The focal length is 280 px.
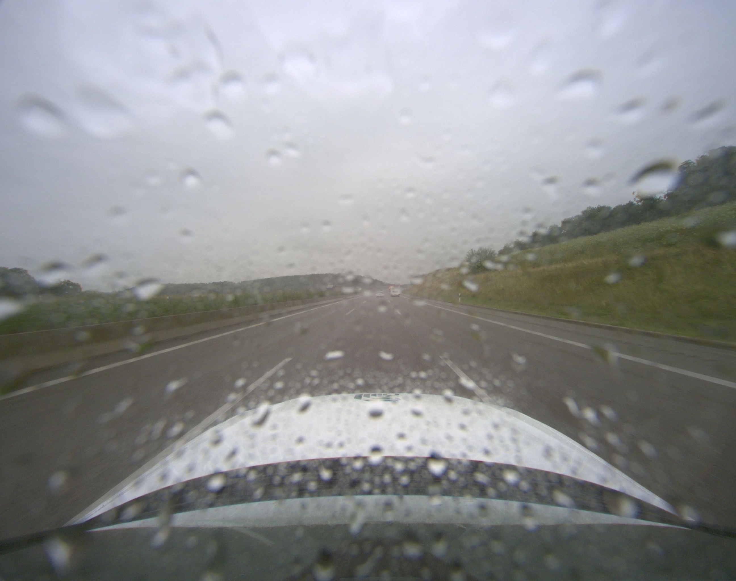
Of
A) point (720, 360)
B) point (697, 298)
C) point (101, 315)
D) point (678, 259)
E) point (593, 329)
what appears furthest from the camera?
point (678, 259)

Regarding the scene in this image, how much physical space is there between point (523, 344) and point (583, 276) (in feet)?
53.1

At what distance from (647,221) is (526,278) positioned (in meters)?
18.3

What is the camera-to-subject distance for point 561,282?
2034cm

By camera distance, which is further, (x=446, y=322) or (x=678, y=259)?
(x=678, y=259)

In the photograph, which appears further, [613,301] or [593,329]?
[613,301]

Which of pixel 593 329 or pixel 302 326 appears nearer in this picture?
pixel 593 329

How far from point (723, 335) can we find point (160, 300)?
18.0m

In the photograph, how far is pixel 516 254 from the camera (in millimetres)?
55555

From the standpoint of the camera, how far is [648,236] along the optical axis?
2378 centimetres

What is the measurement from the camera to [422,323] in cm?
1253

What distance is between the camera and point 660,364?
17.2 ft

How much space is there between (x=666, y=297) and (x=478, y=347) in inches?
435

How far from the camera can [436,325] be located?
1179 cm

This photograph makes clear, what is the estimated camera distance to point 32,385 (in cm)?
469

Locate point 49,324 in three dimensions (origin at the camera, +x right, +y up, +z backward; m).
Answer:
(-7.41, -0.82, -6.31)

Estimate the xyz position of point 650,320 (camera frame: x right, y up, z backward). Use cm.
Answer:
(1124, -127, -1117)

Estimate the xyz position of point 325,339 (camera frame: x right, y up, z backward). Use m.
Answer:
(-1.50, -1.58, -8.73)

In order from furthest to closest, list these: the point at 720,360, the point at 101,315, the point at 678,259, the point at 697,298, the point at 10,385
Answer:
1. the point at 678,259
2. the point at 697,298
3. the point at 101,315
4. the point at 720,360
5. the point at 10,385

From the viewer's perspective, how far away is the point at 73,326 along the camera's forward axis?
679 centimetres

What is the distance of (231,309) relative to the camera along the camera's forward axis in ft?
43.8

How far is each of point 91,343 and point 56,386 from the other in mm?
2608

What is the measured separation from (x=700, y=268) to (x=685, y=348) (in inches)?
372
